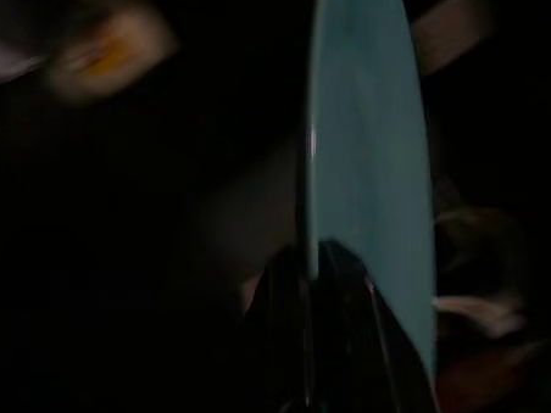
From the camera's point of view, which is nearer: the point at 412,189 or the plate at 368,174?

Looks like the plate at 368,174.

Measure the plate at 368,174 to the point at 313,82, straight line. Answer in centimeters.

roughly 10.7 cm

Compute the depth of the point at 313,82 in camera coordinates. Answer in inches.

I'd estimate 4.0 in.

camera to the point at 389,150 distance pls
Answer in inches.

8.8 in from the camera.

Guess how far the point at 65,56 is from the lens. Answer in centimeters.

About 39.7 cm.

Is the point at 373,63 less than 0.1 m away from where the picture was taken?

No

